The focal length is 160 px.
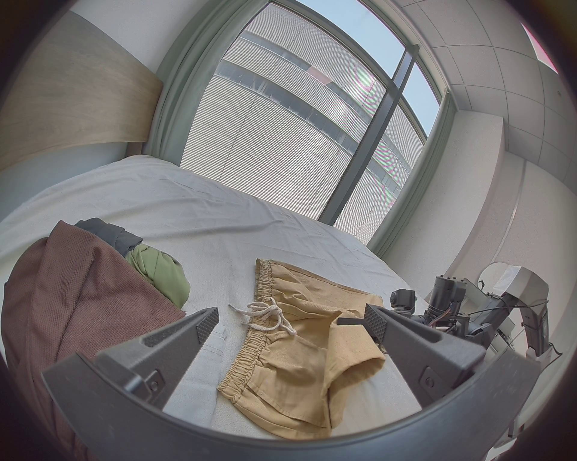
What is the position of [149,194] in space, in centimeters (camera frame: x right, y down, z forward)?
(-46.7, -12.4, 40.8)

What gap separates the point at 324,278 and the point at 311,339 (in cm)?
25.7

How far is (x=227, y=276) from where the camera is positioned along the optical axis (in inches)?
12.38

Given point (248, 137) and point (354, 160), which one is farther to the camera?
point (354, 160)

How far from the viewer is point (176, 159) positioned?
0.82 metres

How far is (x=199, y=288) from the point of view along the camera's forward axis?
0.25 m

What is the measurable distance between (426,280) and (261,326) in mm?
2043

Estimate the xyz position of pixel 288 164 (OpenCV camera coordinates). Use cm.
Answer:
(0.0, -54.2, 120.8)

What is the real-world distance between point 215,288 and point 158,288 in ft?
0.37

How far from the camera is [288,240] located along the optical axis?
65.0cm

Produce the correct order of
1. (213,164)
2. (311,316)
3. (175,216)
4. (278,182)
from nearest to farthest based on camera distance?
(311,316) < (175,216) < (213,164) < (278,182)

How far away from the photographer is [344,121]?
3.870ft

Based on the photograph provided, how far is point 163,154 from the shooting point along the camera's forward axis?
76.1 centimetres

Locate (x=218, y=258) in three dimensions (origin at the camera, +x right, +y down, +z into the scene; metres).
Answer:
(-0.166, 0.066, 0.350)

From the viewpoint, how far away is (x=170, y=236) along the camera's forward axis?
0.32 meters

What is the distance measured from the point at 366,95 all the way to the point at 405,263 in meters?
1.94

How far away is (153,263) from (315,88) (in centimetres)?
149.6

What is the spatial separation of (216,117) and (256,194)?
657 mm

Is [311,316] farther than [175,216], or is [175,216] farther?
[175,216]

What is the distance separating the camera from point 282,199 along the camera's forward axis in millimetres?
1332

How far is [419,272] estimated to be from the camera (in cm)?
148.0

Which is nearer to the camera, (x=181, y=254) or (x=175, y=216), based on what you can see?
(x=181, y=254)

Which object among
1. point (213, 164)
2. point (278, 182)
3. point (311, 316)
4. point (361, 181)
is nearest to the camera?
point (311, 316)
